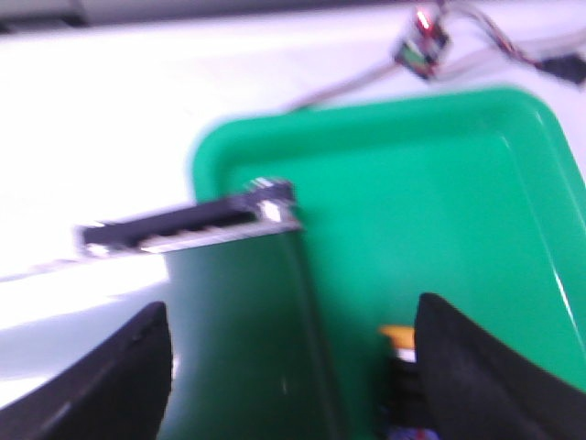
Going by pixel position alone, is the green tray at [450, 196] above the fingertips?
Yes
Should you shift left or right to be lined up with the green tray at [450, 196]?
Right
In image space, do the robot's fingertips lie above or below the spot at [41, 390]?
Above
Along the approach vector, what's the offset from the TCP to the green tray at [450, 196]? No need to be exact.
215 millimeters
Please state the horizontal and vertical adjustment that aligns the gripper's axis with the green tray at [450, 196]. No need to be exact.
113 millimeters right and 36 millimeters down
